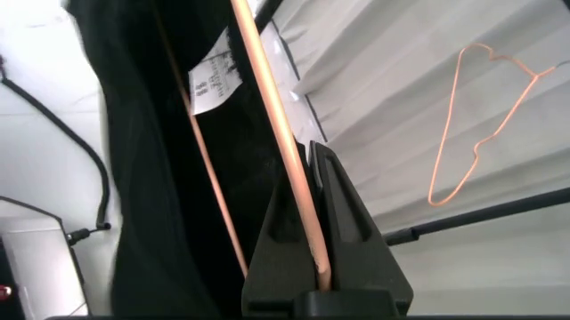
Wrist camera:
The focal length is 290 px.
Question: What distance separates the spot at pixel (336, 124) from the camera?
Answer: 63.3 inches

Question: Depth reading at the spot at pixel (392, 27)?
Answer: 48.7 inches

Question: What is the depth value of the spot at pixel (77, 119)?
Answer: 39.8 inches

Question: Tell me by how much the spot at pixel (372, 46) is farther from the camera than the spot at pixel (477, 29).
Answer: 15.0 inches

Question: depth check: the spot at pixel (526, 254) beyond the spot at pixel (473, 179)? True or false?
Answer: false

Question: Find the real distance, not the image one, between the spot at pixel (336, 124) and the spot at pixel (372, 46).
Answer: 17.4 inches

